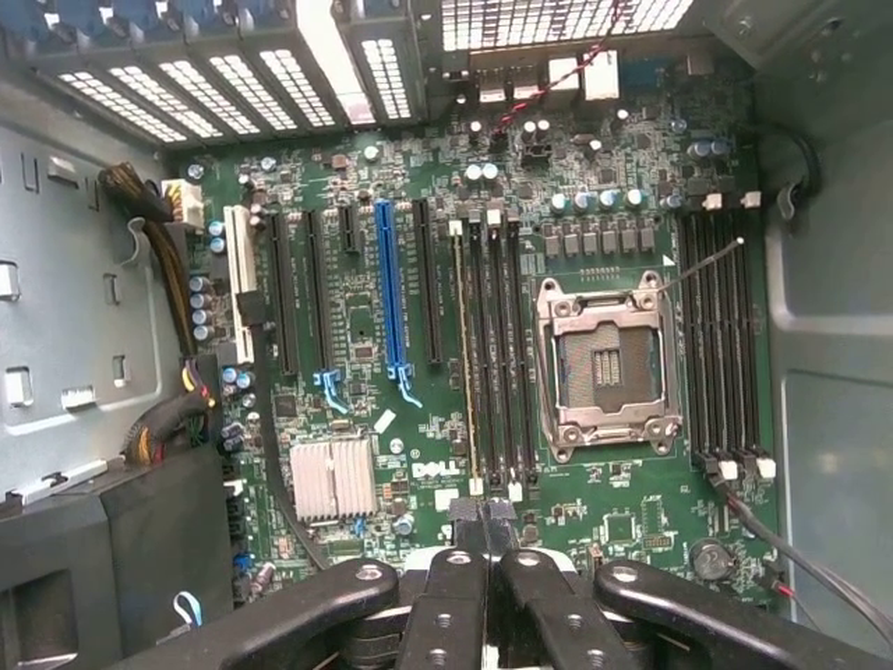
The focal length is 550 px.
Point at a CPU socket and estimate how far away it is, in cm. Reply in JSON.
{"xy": [609, 384], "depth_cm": 30.7}
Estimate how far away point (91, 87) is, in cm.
22.9
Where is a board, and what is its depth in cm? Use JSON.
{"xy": [621, 501], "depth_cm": 31.3}
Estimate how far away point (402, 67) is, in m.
0.238
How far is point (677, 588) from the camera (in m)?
0.099
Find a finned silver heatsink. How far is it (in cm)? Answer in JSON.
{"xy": [329, 471], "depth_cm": 30.9}
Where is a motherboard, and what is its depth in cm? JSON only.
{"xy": [494, 327], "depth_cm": 30.9}
